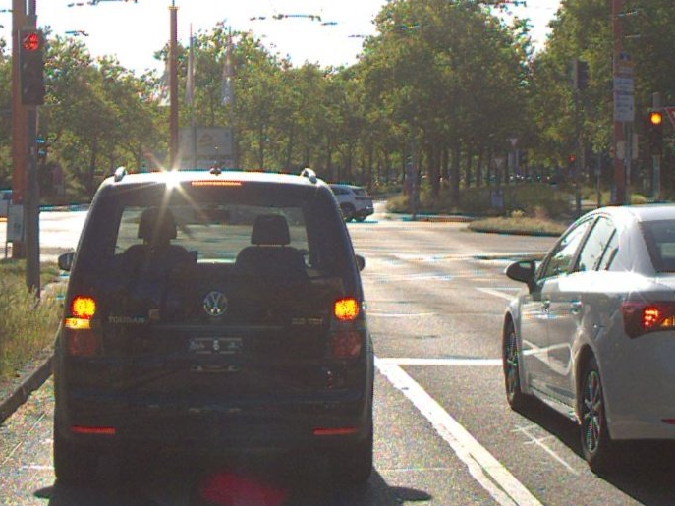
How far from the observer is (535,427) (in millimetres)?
10742

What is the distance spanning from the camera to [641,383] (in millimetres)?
8577

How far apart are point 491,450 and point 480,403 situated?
226 cm

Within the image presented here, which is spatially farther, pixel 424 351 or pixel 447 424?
pixel 424 351

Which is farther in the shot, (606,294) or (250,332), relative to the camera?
(606,294)

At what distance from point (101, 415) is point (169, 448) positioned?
0.47 metres

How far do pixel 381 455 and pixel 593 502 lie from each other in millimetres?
1179

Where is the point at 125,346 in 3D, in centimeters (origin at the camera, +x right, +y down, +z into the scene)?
(-108, 45, 799)

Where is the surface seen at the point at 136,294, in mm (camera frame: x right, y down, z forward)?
(-1020, 198, 7984)

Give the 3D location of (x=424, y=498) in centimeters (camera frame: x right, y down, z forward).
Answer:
(44, 119, 816)

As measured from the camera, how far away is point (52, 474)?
8.72m

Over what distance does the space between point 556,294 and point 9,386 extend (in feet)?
12.8

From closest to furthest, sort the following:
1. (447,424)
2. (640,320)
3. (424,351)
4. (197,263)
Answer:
(640,320), (197,263), (447,424), (424,351)

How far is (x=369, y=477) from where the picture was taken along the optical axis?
816cm

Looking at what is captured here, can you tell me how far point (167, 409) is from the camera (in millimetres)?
7911

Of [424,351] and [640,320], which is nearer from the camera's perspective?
[640,320]

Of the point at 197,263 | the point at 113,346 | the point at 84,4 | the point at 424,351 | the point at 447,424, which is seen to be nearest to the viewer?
the point at 113,346

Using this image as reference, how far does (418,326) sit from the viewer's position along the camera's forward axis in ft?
62.1

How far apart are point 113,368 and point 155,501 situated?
664mm

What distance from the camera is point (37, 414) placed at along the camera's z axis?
10932mm

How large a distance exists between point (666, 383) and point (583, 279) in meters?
1.58

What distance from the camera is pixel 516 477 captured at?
28.6 feet

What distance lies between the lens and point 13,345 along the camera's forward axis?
13.2 m
